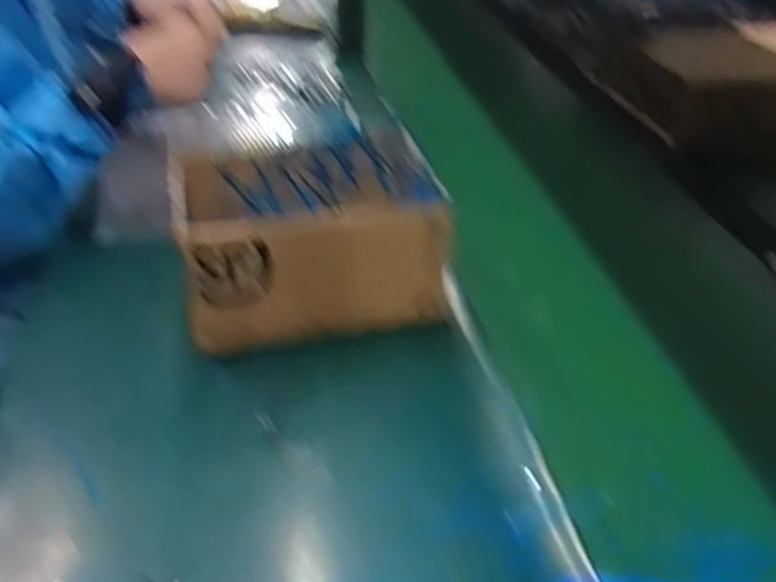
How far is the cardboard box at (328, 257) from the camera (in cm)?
60.6
